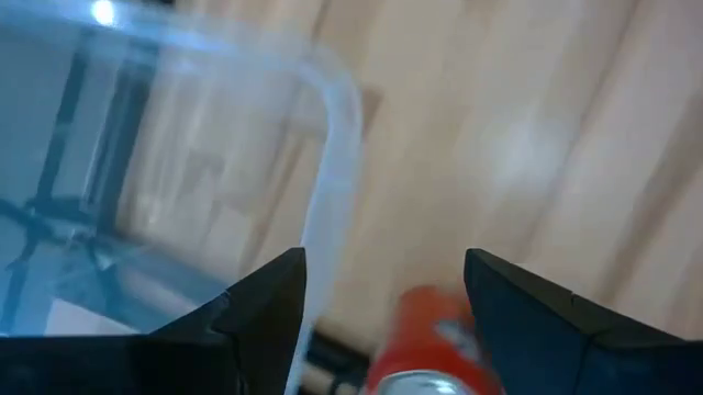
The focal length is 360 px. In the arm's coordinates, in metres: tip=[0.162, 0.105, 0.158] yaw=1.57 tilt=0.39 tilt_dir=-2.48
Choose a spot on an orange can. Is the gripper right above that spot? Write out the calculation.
Orange can: at (431, 361)
Spot straight below the gripper: (422, 215)
Gap right in the image: about 0.011 m
Gap up in the image: about -0.062 m
Image right, in the arm's axes = (cos(yaw), sin(yaw)) = (cos(1.57), sin(1.57)) = (0.001, 1.000)
Image up, in the arm's axes = (-sin(yaw), cos(yaw)) = (-1.000, 0.001)
Move = gap right * image right + gap up * image up = 0.011 * (0.001, 1.000) + (-0.062) * (-1.000, 0.001) = (0.062, 0.011) m
Goal = tip + move = (0.162, 0.105) + (0.062, 0.011) = (0.224, 0.116) m
Distance to move = sqrt(0.062^2 + 0.011^2) = 0.063 m
Lined up (within 0.02 m)? 0.063 >= 0.02, so no
